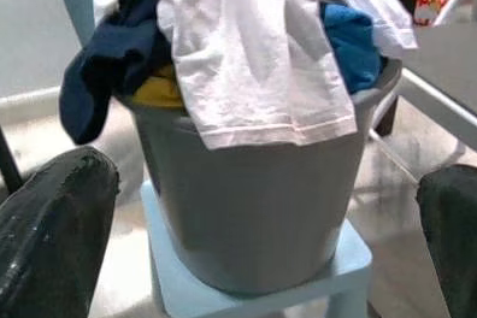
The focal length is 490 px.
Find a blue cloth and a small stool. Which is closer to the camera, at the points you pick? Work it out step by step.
Blue cloth: pixel (347, 27), depth ~ 43.2 cm
Small stool: pixel (195, 307), depth ~ 62.0 cm
Depths: 43.2 < 62.0
Answer: blue cloth
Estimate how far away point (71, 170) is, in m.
0.084
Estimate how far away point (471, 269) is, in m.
0.082
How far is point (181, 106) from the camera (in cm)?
43.2
